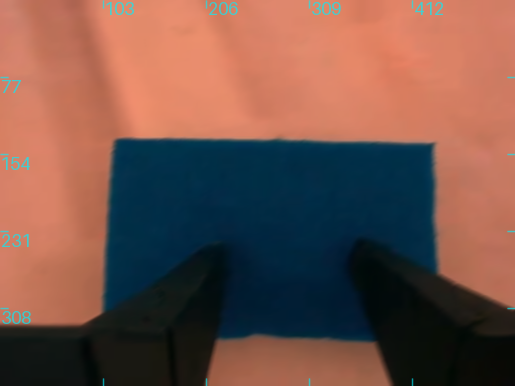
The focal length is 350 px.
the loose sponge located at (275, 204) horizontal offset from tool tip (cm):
left by 0.4
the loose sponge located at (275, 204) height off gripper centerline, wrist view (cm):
up by 1.7
